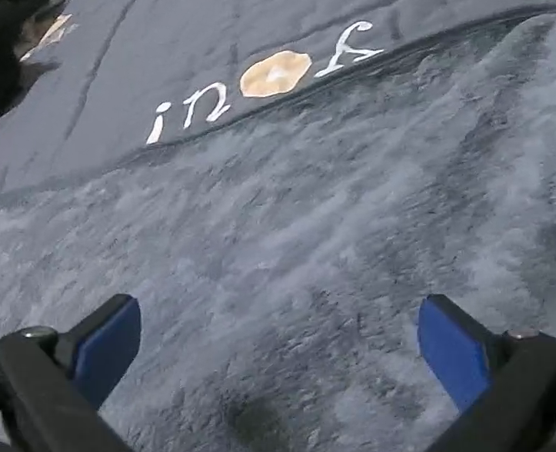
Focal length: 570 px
[request] Is it the case that the surface at 333,129 lies farther from the camera than the surface at 302,280? Yes or no?
[reply] Yes
[request] Do you think the surface at 117,201 or the surface at 223,32 is closer to the camera?
[reply] The surface at 117,201, by the look of it.
[request] How distant is the surface at 28,390 from the surface at 117,201 in cm?
[reply] Roughly 28.2 cm.
[request] Give the depth of the surface at 417,430 relative to the camera. I need it in cm.
[reply] Looks like 16.4 cm.
[request] i need the depth for the surface at 250,58
I need it in cm.
[reply] Around 46.8 cm.
[request] Is the surface at 28,390 out past 4.3 cm from the camera? Yes or no?
[reply] Yes
[request] Judging from the image, how far is the surface at 302,280 from the surface at 417,430 in cm?
[reply] Around 8.4 cm.
[request] What's the straight distance from the surface at 333,129 over to the surface at 223,32 in cm?
[reply] They're about 28.4 cm apart.
